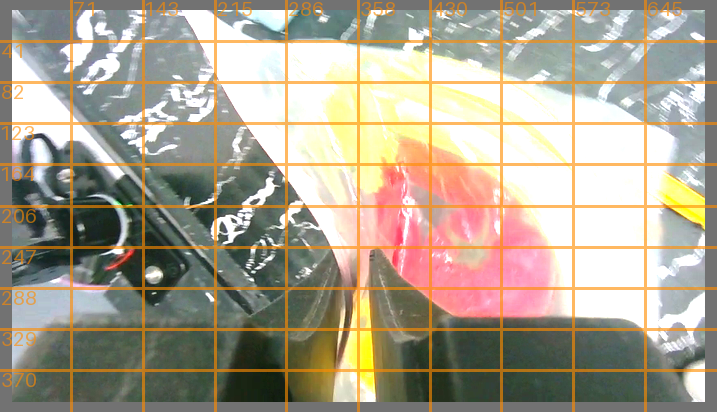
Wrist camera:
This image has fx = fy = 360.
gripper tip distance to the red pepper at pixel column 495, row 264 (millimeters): 152
